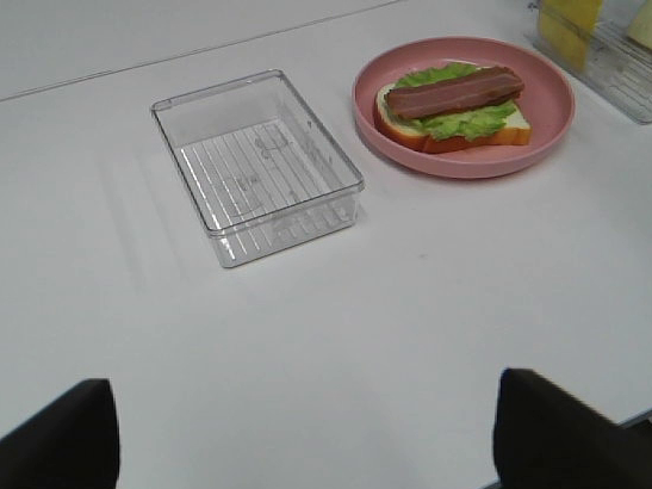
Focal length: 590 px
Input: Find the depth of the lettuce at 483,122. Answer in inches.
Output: That's 21.6 in.
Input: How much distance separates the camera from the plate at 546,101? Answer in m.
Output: Close to 0.581 m.
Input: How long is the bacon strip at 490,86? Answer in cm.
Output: It comes to about 13.3 cm.
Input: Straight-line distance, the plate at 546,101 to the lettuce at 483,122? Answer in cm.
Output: My estimate is 8.4 cm.
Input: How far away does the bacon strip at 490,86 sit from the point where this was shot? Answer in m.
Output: The bacon strip at 490,86 sits about 0.565 m away.
